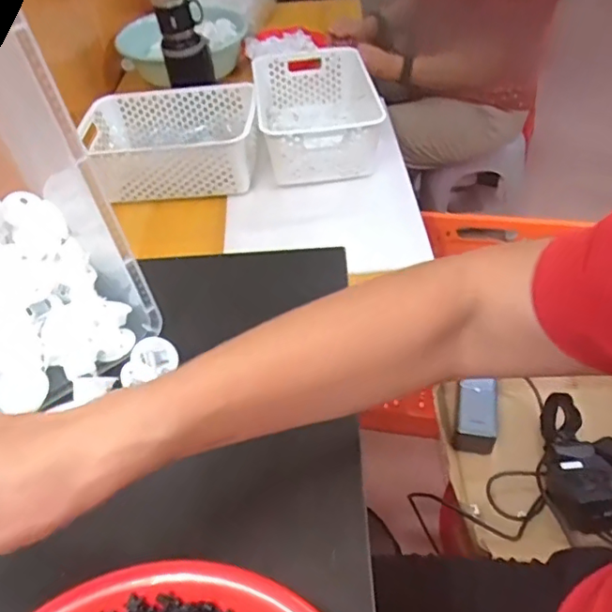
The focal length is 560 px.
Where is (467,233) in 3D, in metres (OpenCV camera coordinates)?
(0.382, -0.172, 1.325)

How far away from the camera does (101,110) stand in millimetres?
1049

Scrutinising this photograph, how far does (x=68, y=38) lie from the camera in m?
1.100

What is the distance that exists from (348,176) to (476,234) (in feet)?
1.539

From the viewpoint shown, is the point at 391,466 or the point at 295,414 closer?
the point at 295,414

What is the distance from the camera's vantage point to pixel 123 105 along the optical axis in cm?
105.4

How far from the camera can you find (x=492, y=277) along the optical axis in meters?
0.297

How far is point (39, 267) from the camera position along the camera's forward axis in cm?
45.7

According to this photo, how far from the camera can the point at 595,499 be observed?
25.40 inches

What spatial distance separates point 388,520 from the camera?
1073mm

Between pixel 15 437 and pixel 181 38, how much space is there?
1008mm

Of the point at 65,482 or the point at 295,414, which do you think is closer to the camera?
the point at 65,482

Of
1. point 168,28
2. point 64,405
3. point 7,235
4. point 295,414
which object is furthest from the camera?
point 168,28

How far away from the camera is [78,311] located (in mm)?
439

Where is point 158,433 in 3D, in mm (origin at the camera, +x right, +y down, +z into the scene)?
(-67, 57, 254)

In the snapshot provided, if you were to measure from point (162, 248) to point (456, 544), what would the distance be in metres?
0.593

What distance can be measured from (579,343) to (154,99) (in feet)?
3.211

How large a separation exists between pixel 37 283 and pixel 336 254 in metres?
0.250

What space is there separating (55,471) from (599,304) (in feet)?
0.790

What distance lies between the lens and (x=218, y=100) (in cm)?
103.3

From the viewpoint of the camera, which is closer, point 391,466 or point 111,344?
point 111,344

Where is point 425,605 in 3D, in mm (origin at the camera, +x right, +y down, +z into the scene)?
(104, 261, 488)

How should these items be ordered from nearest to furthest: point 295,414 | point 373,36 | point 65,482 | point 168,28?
1. point 65,482
2. point 295,414
3. point 168,28
4. point 373,36
